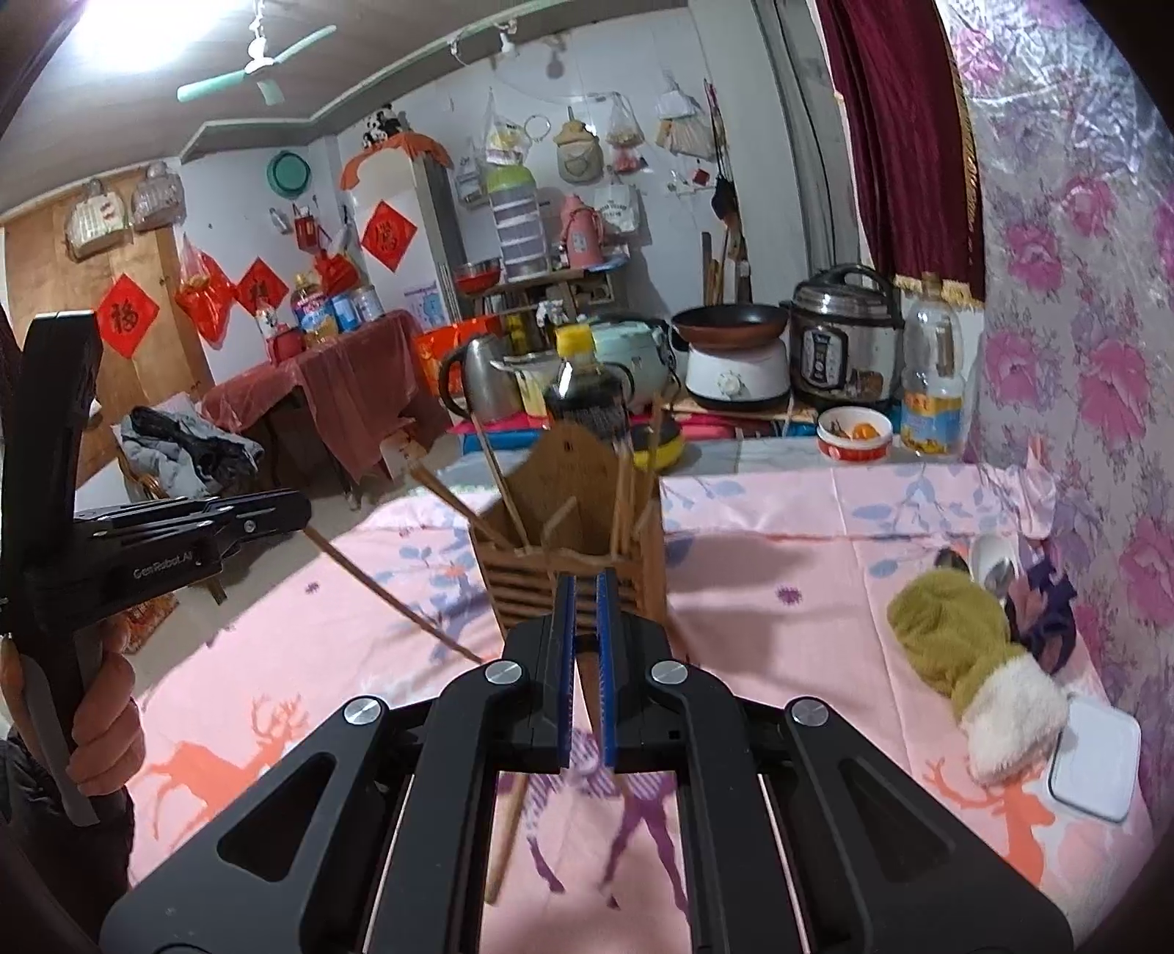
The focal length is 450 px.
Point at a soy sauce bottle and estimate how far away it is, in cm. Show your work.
Location: (585, 392)
Edges: (543, 392), (622, 380)
Apparent size = √((622 - 543)² + (392 - 380)²) = 80 px
Real size ≈ 7.1 cm
Distance = focal length · real size / apparent size = 450 · 7.1 / 80 = 39.9 cm
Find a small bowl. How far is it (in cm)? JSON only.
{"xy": [841, 448], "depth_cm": 56.0}
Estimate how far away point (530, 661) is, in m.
0.086
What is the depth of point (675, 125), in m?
1.773
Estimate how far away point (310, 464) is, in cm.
234.6
